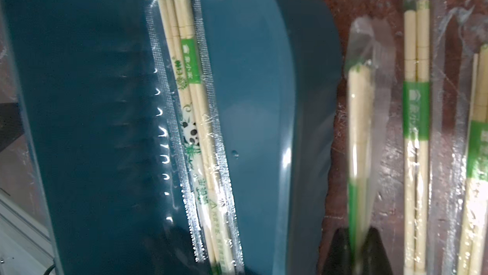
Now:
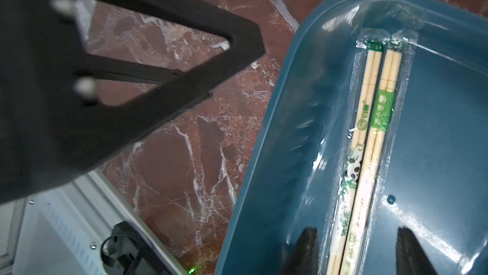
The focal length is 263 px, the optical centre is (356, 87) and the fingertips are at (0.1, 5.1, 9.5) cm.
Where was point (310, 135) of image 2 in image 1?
[139, 110]
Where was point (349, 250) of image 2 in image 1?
[213, 216]
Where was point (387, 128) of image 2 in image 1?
[201, 78]
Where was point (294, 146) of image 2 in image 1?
[119, 124]
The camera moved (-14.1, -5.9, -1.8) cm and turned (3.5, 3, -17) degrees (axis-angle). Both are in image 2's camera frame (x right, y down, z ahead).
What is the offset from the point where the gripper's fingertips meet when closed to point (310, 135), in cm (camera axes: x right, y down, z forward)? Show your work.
Same point in image 1: (139, 110)
Lens distortion: small
Without the rotation = (139, 110) rotated by (-3.5, -3, 17) degrees = (116, 58)
Shift in x = 116 - 310 = -194 px
Pixels from centre = 116 - 356 = -240 px
Depth = (focal length · move right - pixels from centre · move ahead) / shift = (263 · (-14.1) - (-240) · (-1.8)) / (-194) = (-3708.3 - 432) / (-194) = -4140.3 / (-194) = 21.3 cm
Right of the camera ≈ -3.7 cm
Down from the camera ≈ 3.6 cm
Offset = (right, down, depth) - fingertips = (-3.7, 3.6, 21.3) - (0.1, 5.1, 9.5) = (-3.8, -1.5, 11.8) cm
Between the fingers? no
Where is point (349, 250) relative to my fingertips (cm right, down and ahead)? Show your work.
Same point in image 1: (213, 216)
Lens distortion: small
Without the rotation = (213, 216) rotated by (-3.5, -3, 17) degrees = (154, 188)
Shift in x = 154 - 349 = -195 px
Pixels from centre = 154 - 356 = -202 px
Depth = (focal length · move right - pixels from centre · move ahead) / shift = (263 · (-14.1) - (-202) · (-1.8)) / (-195) = (-3708.3 - 363.6) / (-195) = -4071.9 / (-195) = 20.9 cm
Right of the camera ≈ -0.5 cm
Down from the camera ≈ 12.0 cm
Offset = (right, down, depth) - fingertips = (-0.5, 12.0, 20.9) - (0.1, 5.1, 9.5) = (-0.6, 6.9, 11.4) cm
Between the fingers? no
